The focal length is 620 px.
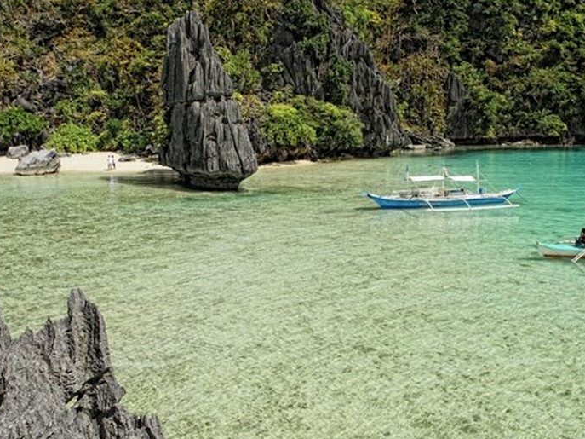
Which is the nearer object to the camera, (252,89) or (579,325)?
(579,325)

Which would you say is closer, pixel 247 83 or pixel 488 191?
pixel 488 191

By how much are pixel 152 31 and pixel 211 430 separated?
63187 millimetres

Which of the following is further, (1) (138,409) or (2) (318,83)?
(2) (318,83)

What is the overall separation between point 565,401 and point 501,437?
1.92 m

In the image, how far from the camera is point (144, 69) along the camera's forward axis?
2450 inches

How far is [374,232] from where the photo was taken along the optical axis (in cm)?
2721

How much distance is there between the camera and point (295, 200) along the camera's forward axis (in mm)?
35872

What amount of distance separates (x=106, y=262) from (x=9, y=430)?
15848 millimetres

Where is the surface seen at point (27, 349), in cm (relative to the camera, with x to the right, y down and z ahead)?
(-315, 156, 767)

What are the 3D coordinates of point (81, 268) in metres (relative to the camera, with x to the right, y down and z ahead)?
(-7.03, 1.66, 21.34)

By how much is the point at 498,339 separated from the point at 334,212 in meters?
18.1

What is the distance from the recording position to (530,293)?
17.8 meters

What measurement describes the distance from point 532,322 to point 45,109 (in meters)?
57.7

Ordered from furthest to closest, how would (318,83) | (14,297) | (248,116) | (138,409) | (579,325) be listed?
(318,83) → (248,116) → (14,297) → (579,325) → (138,409)

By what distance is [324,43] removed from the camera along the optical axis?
67.3 meters

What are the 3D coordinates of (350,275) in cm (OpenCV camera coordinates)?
(191, 184, 2009)

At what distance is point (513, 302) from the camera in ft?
55.8

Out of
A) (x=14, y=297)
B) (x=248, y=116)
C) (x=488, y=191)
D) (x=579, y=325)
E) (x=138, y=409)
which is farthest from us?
(x=248, y=116)

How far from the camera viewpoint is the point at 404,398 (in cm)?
1156

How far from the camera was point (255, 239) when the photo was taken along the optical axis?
25789mm

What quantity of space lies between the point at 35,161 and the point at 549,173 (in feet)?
135

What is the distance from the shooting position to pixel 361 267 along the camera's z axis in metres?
21.1
